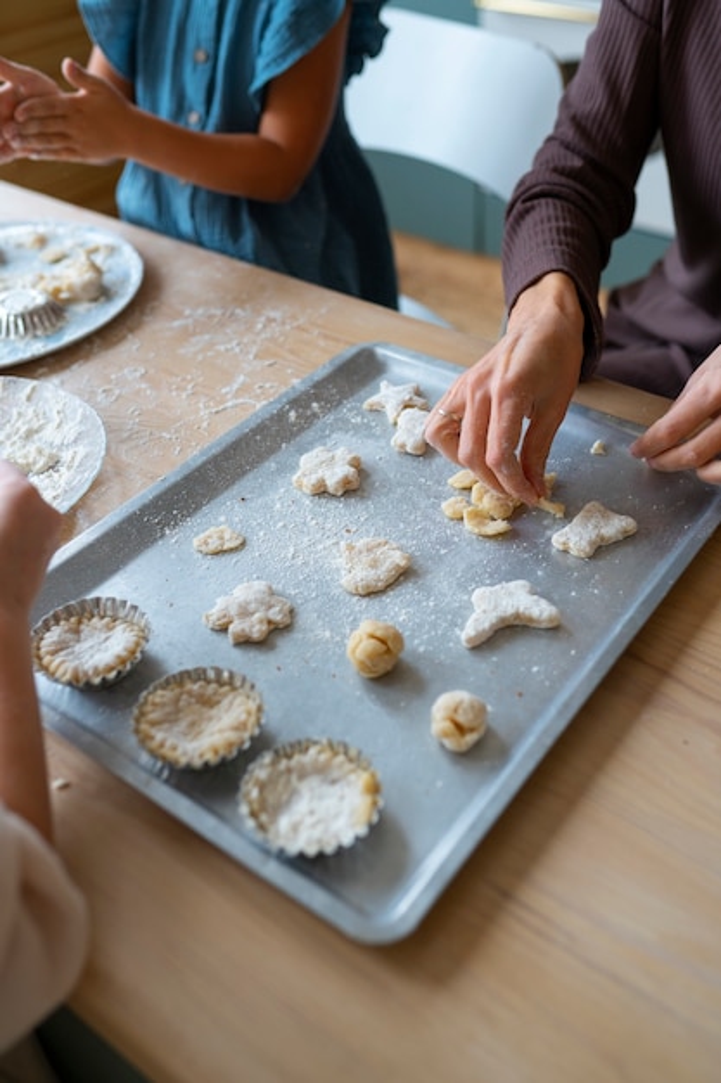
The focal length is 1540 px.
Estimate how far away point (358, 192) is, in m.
1.980
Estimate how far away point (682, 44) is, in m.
1.437
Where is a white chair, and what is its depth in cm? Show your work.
Position in the image: (453, 104)
Edge pixels: (363, 70), (547, 132)
Span in the image = √((547 − 363)² + (132 − 70)²) = 194 px
Real span ≈ 24.0 cm
Depth = focal length × real span / span in the image = 1540 × 24.0 / 194 = 190.5 cm
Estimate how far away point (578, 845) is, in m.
1.021
